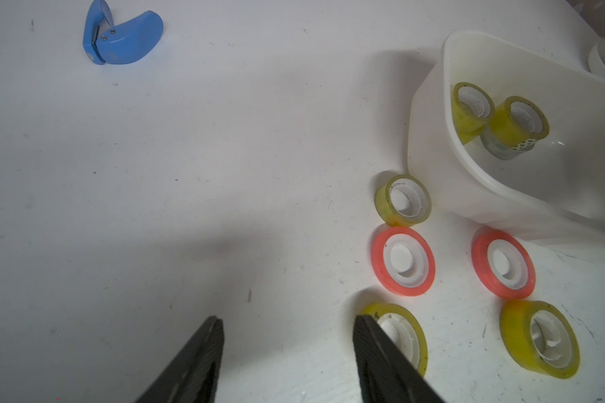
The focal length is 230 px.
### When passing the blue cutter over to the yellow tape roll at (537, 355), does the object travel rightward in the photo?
Yes.

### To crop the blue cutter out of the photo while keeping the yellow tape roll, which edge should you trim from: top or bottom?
Top.

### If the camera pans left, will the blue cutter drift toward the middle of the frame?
Yes.

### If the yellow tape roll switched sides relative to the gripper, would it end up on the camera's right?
No.

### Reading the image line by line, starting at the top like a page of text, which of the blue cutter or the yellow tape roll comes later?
The yellow tape roll.

